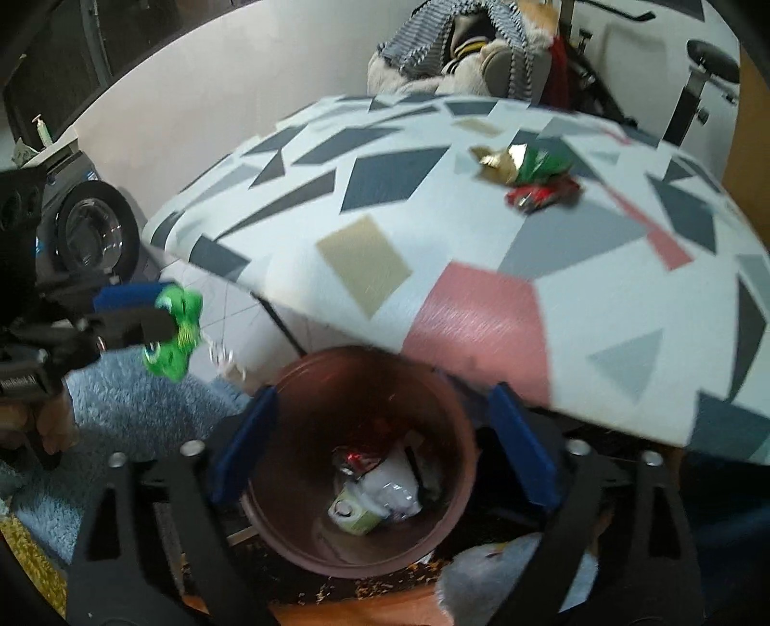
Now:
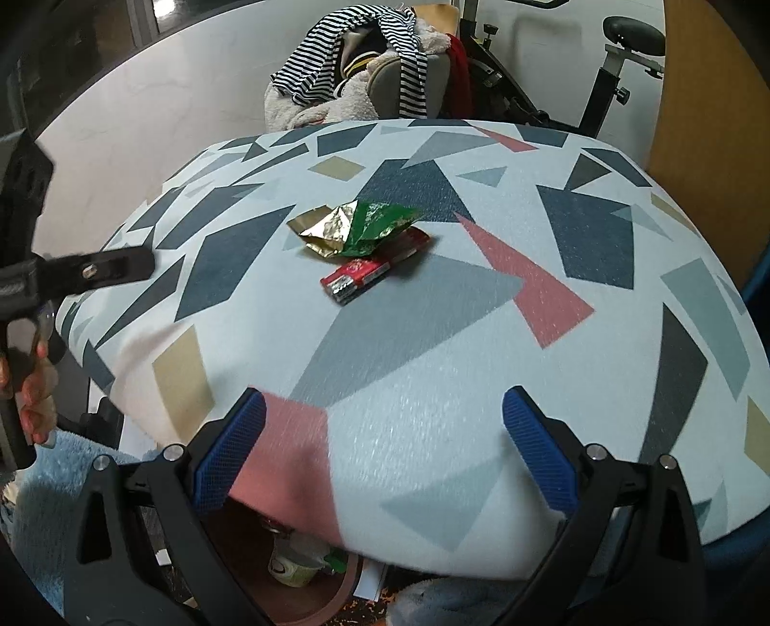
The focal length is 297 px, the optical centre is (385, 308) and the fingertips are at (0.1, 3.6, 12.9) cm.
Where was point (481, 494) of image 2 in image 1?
[652, 357]
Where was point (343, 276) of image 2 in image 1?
[526, 194]
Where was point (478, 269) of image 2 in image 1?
[618, 214]
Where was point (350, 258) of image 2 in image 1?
[523, 186]
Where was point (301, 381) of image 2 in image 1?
[505, 261]
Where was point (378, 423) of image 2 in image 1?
[572, 297]
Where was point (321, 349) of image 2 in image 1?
[516, 241]
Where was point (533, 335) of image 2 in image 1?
[660, 263]
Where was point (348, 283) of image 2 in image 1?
[530, 201]
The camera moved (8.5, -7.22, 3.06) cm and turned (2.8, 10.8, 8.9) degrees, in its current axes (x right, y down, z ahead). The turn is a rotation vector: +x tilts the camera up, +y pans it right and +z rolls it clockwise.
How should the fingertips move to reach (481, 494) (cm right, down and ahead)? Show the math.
In image 1: (652, 357)
Lens distortion: too large to triangulate
Depth ≈ 11.0 cm
Right of the camera ≈ 4.4 cm
Down from the camera ≈ 8.4 cm
Offset = (right, down, depth) - fingertips = (4.4, 8.4, 11.0) - (0.1, 3.6, 12.9) = (4.3, 4.8, -1.9) cm
Between the fingers? no
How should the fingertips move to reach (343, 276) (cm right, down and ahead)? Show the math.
In image 1: (526, 194)
Lens distortion: too large to triangulate
Depth ≈ 19.6 cm
Right of the camera = (x - centre x) · depth / focal length = (343 - 385) · 19.6 / 297 = -2.8 cm
Down from the camera = (y - centre y) · depth / focal length = (276 - 308) · 19.6 / 297 = -2.1 cm
Offset = (right, down, depth) - fingertips = (-2.8, -2.1, 19.6) - (0.1, 3.6, 12.9) = (-2.9, -5.7, 6.7) cm
Between the fingers? no
